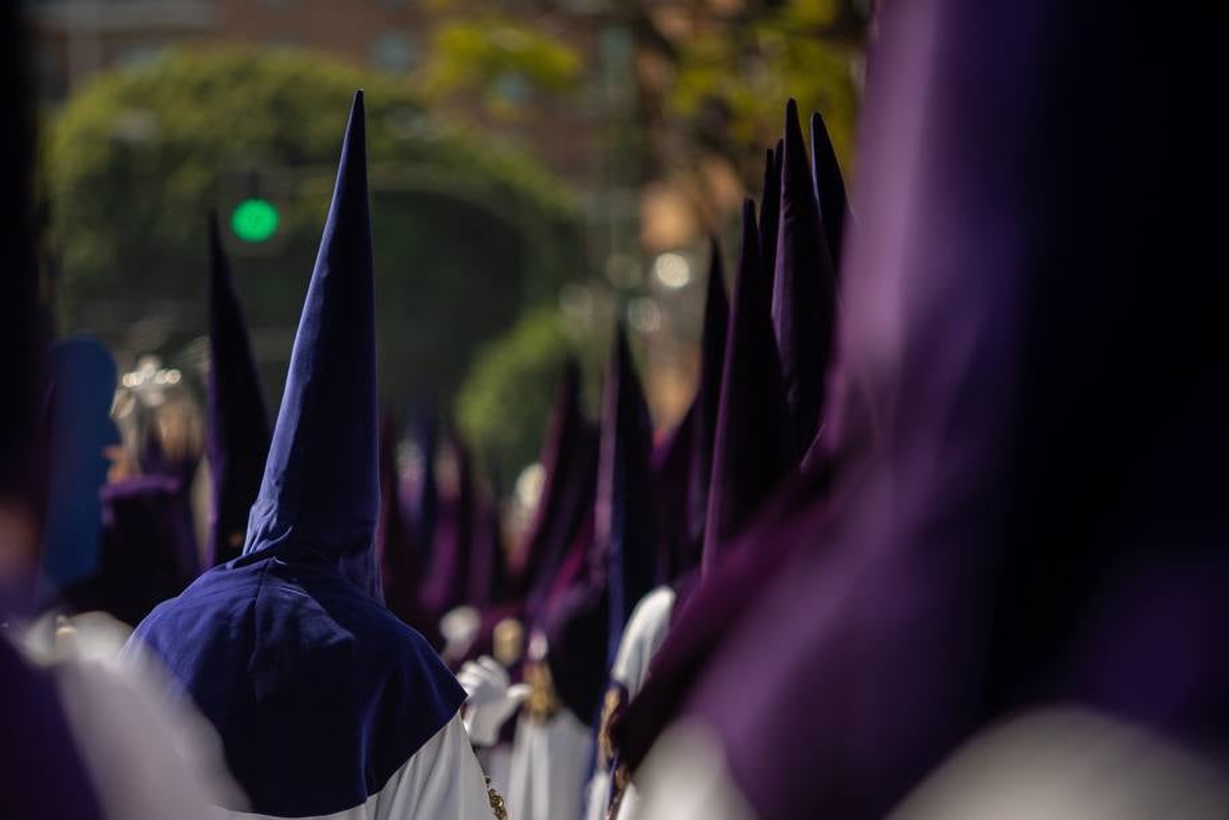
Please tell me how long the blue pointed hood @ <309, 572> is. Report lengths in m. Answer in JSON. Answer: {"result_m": 1.15}
